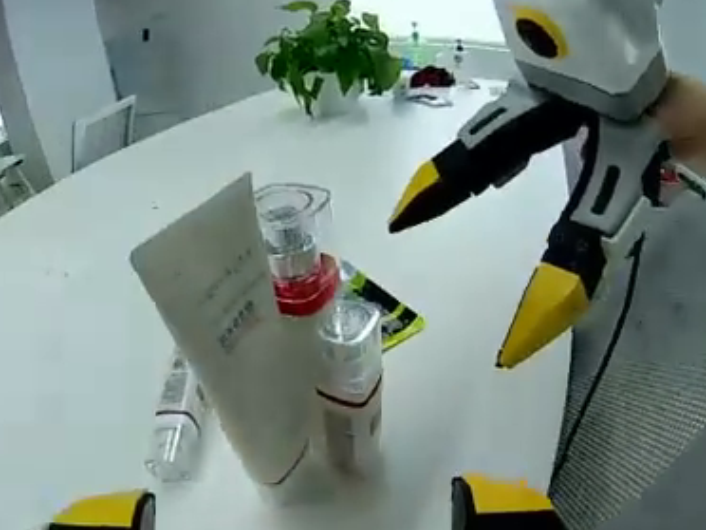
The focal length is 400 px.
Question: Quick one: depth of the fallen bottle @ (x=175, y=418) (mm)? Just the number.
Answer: 235

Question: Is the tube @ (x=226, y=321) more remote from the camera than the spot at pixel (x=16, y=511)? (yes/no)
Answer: No

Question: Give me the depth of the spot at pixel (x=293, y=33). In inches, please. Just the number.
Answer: 36.4

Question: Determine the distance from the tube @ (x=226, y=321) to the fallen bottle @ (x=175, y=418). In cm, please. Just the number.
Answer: 14.8

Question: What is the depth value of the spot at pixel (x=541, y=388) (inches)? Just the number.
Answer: 10.9

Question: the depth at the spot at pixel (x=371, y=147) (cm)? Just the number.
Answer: 78.1

